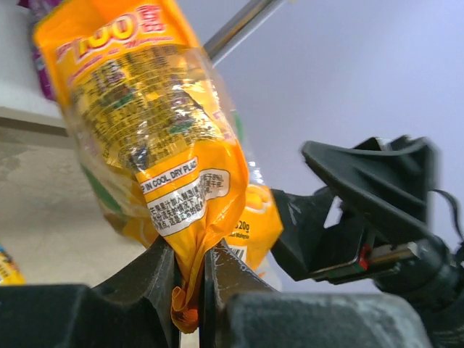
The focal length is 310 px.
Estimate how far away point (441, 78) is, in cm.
57.4
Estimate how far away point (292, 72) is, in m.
0.736
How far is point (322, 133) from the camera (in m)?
0.691
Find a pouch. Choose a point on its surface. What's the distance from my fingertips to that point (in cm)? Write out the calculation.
Where the fingertips would meet: at (194, 229), depth ≈ 14.8 cm
Pouch: at (146, 122), depth ≈ 10.9 cm
Ahead = object depth - fingertip depth = 10.9 - 14.8 = -3.9 cm
Right of the fingertips ≈ -1.5 cm
Down from the fingertips ≈ -4.4 cm
Distance = sqrt(ahead^2 + right^2 + down^2) = sqrt((-3.9)^2 + (-1.5)^2 + (-4.4)^2) = 6.1 cm
